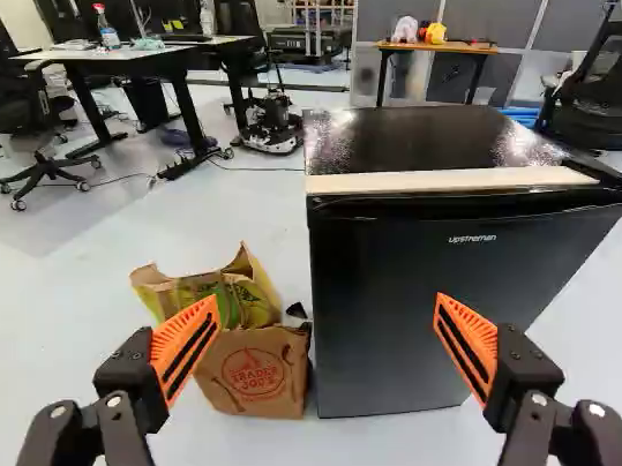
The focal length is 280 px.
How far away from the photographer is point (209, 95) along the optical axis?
383.9 centimetres

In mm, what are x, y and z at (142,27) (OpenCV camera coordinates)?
(-1062, -1301, 1801)

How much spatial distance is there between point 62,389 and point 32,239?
1061 millimetres

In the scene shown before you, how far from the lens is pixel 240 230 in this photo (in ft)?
5.075

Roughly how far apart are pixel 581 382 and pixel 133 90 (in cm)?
377.5

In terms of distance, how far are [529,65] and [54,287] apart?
384.8 centimetres

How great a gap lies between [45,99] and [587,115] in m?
3.092

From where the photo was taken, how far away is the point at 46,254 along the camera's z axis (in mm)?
1452

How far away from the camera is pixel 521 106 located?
2.686 metres

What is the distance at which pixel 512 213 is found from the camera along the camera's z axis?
35.1 centimetres

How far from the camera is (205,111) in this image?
3264 mm

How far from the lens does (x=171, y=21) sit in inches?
78.63

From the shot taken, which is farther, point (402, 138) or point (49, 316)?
point (49, 316)

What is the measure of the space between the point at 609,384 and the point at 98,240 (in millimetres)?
2307

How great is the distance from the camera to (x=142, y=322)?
1.121m

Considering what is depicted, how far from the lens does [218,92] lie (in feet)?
12.891

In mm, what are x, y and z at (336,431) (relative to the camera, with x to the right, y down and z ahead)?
(75, 590, 792)

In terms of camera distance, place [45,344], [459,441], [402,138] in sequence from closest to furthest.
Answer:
1. [402,138]
2. [459,441]
3. [45,344]

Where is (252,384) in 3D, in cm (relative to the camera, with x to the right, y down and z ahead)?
(-16.7, 43.3, 77.8)

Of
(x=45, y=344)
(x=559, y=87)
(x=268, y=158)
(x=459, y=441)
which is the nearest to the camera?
(x=459, y=441)

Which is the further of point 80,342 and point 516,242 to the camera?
point 80,342

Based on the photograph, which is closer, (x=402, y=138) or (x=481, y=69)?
(x=402, y=138)

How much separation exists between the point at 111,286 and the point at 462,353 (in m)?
1.506
